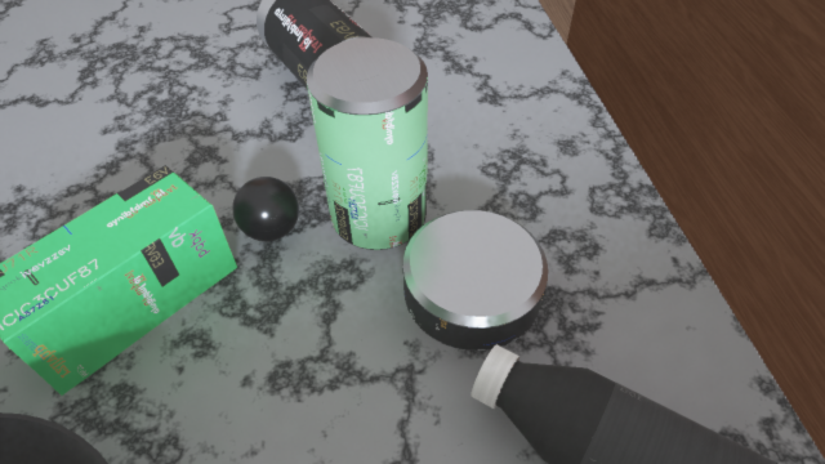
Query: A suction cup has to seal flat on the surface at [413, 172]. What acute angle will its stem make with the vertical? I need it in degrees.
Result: 90
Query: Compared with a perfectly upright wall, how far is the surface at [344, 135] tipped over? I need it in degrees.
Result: 0
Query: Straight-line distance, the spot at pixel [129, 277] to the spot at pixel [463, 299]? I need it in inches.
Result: 7.2
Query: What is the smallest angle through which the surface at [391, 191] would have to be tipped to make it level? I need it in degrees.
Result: 90
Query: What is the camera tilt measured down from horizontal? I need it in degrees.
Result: 51
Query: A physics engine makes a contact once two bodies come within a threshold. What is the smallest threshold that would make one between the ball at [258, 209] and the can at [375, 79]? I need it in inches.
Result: 0.8
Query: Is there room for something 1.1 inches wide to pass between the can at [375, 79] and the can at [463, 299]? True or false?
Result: False.
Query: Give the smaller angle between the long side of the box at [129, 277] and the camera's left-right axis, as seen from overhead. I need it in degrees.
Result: 47
